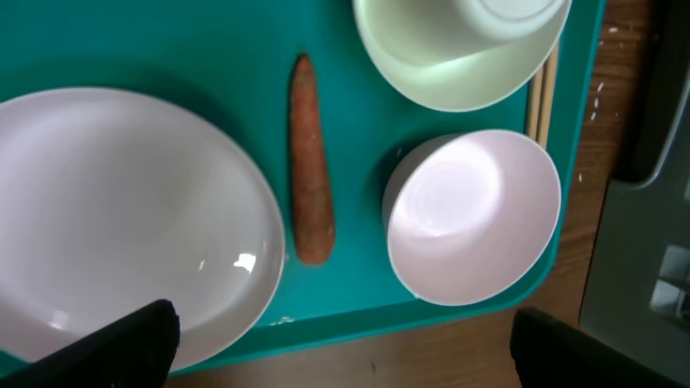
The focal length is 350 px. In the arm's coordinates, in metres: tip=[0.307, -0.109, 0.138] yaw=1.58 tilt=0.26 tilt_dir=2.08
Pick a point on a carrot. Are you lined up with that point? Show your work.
Carrot: at (313, 201)
Spot straight below the gripper: (296, 182)
Offset right in the image ≈ 0.009 m
Offset up in the image ≈ -0.011 m
Image right, in the arm's axes = (cos(yaw), sin(yaw)) = (cos(1.58), sin(1.58)) = (-0.009, 1.000)
Image up, in the arm's axes = (-sin(yaw), cos(yaw)) = (-1.000, -0.009)
Move = offset right × image right + offset up × image up = 0.009 × (-0.009, 1.000) + (-0.011) × (-1.000, -0.009) = (0.011, 0.009) m
Target = tip + move = (0.307, -0.109) + (0.011, 0.009) = (0.318, -0.100) m
Distance to move = √(0.011² + 0.009²) = 0.014 m
Lined up (within 0.02 m)? 0.014 < 0.02, so yes
